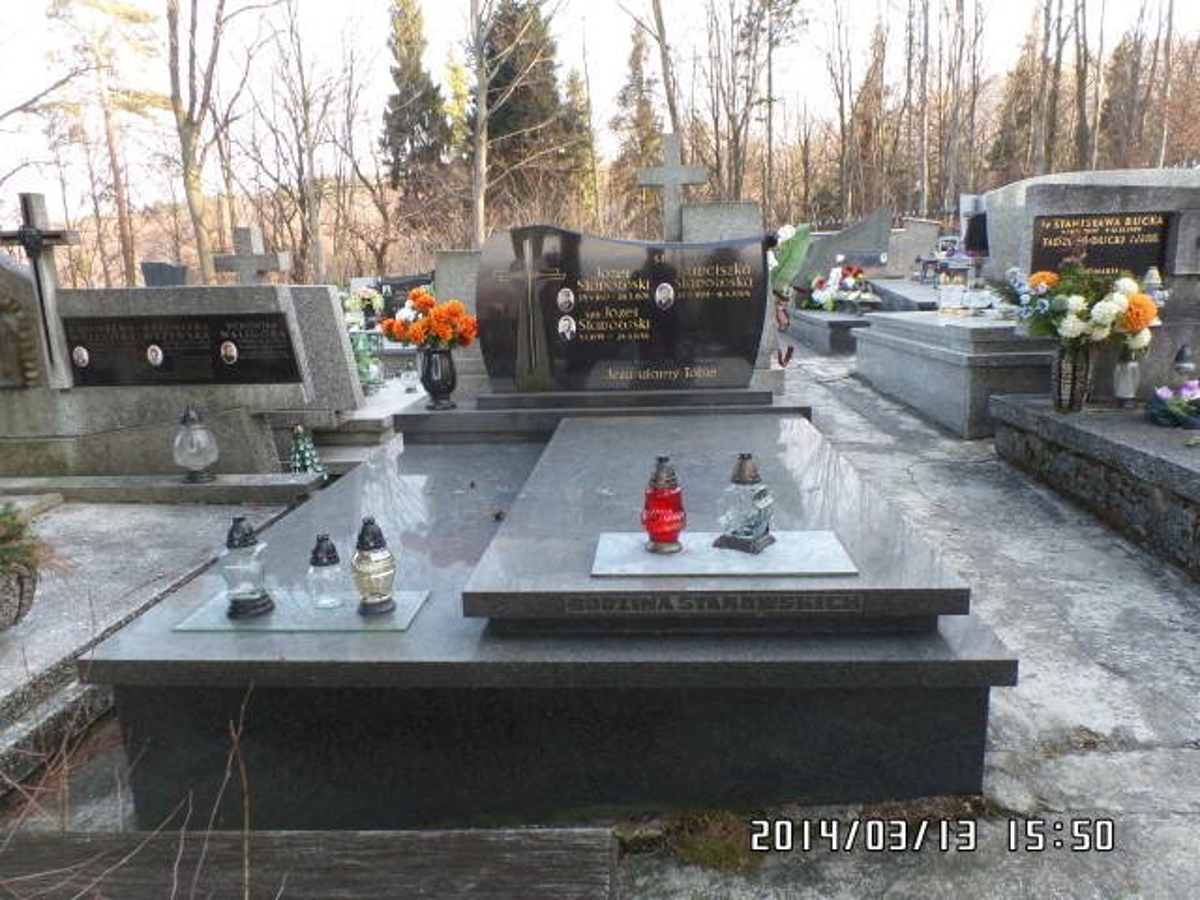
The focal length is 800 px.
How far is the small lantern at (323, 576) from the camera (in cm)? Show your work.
Edges: (320, 534), (330, 609)
True size ≈ 19.0 cm
Size in pixels = sqrt((330 - 320)^2 + (609 - 534)^2) = 76 px
Distance = focal length * true size / size in pixels = 800 * 19.0 / 76 = 200.0 cm
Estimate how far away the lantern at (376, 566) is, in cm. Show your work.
Edges: (372, 516), (372, 616)
True size ≈ 24.3 cm
Size in pixels = 616 - 516 = 100 px
Distance = focal length * true size / size in pixels = 800 * 24.3 / 100 = 194.4 cm
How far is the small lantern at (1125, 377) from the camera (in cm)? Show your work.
Edges: (1127, 348), (1122, 406)
True size ≈ 28.2 cm
Size in pixels = sqrt((1127 - 1122)^2 + (406 - 348)^2) = 58 px
Distance = focal length * true size / size in pixels = 800 * 28.2 / 58 = 389.0 cm
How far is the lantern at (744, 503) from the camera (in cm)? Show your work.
Edges: (751, 453), (739, 551)
True size ≈ 24.2 cm
Size in pixels = sqrt((751 - 739)^2 + (551 - 453)^2) = 99 px
Distance = focal length * true size / size in pixels = 800 * 24.2 / 99 = 195.6 cm
